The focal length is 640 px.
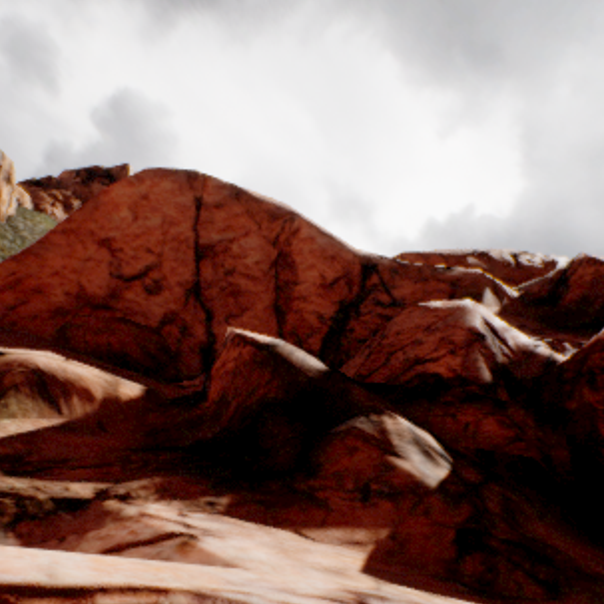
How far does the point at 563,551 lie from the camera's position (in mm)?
9309

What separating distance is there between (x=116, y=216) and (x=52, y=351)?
11828 millimetres

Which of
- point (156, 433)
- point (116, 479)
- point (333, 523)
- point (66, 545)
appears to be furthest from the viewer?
point (156, 433)

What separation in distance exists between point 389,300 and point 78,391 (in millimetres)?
12411

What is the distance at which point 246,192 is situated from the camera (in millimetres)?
28765

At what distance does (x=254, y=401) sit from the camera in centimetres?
1376

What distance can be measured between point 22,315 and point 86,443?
13.4 m

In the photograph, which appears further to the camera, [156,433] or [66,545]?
[156,433]

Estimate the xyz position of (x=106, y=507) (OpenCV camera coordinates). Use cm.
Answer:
(-302, 316, 926)

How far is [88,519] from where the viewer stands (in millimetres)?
8933

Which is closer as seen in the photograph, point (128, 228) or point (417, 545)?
point (417, 545)

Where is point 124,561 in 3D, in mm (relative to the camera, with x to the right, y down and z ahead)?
(-1587, 2309, 5297)

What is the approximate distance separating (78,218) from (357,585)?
2393cm

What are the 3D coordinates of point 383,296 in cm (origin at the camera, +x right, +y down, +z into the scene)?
(284, -5, 2324)

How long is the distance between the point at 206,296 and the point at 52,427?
13.0 meters

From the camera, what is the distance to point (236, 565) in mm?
6560

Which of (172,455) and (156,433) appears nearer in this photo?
(172,455)

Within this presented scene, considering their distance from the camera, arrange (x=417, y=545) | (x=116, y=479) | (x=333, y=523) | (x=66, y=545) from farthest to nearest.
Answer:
1. (x=116, y=479)
2. (x=333, y=523)
3. (x=417, y=545)
4. (x=66, y=545)

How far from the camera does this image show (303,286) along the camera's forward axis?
24105 millimetres

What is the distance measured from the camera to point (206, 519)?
902 cm

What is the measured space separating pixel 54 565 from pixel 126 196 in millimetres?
24707

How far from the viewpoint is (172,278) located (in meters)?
25.8

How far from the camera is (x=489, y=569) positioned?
27.3 ft
